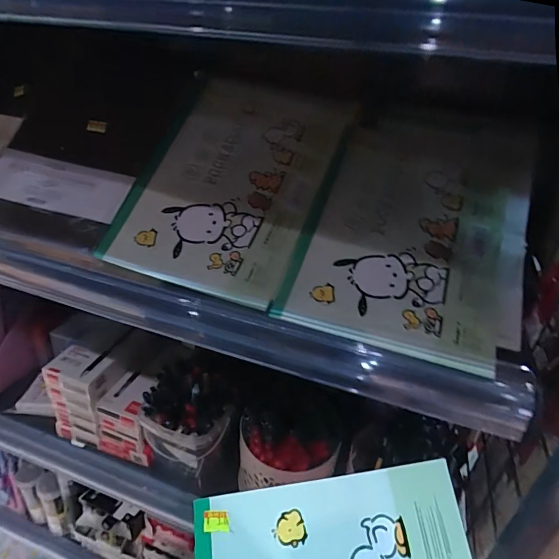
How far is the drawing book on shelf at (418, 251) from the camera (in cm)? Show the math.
Edges: (269, 311), (521, 311)
True size: about 24.2 cm
Size in the image = 521 - 269 = 252 px
Focal length: about 400 px
Depth = focal length * true size / size in the image = 400 * 24.2 / 252 = 38.4 cm
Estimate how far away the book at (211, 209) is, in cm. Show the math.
Edges: (267, 88), (181, 285)
True size: about 22.4 cm
Size in the image = sqrt((267 - 181)^2 + (285 - 88)^2) = 215 px
Depth = focal length * true size / size in the image = 400 * 22.4 / 215 = 41.7 cm
